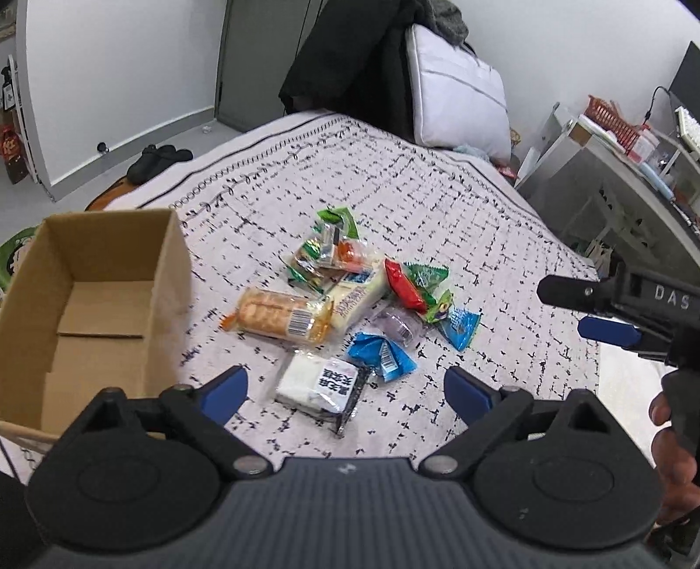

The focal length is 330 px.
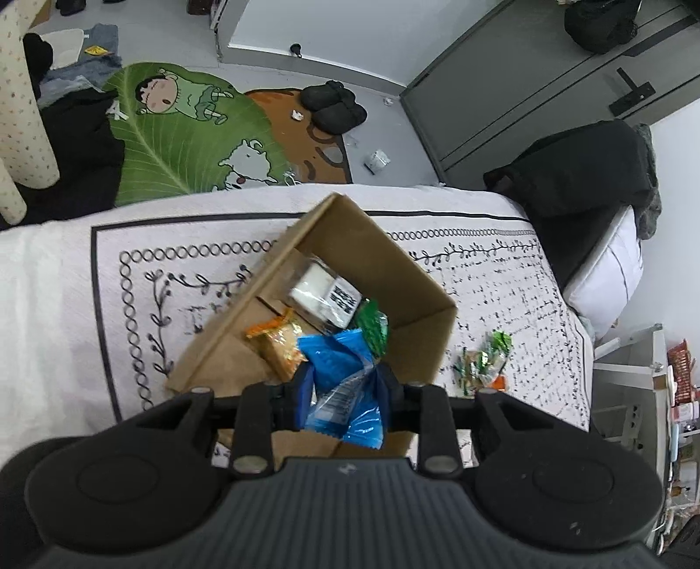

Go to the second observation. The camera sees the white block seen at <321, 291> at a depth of 29.6 centimetres.
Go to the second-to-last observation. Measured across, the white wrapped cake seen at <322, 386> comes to 5.9 centimetres.
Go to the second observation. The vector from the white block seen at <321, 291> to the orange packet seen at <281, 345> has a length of 6.4 centimetres.
